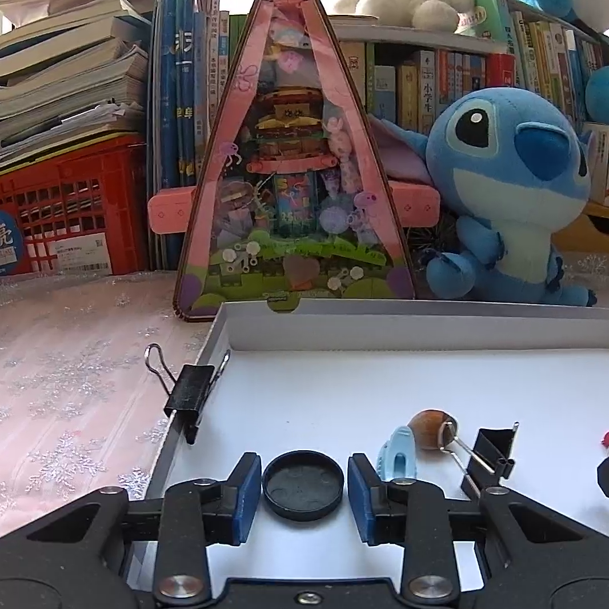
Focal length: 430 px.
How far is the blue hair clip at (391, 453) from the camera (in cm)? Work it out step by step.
True size ≈ 1.6 cm
Endpoints: (378, 454), (415, 452)
Apparent size = sqrt((415 - 378)^2 + (454 - 452)^2) = 37 px
Distance = focal length * true size / apparent size = 430 * 1.6 / 37 = 18.6 cm
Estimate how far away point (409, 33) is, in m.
0.315
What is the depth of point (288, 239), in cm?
30.0
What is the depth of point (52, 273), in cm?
37.4
